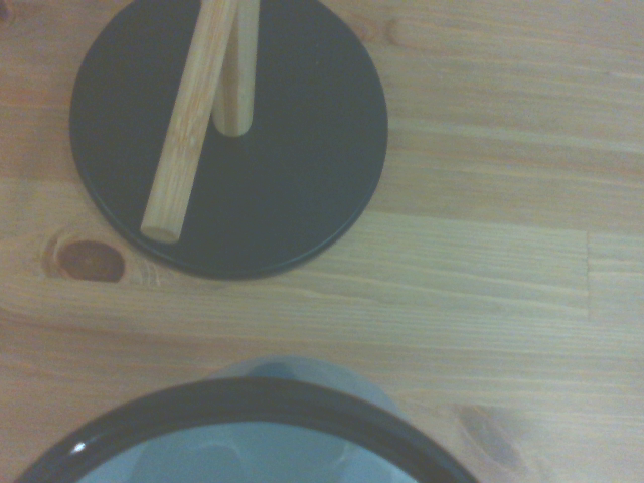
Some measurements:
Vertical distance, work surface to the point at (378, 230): 0.0 centimeters.
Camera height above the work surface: 30.2 centimeters.
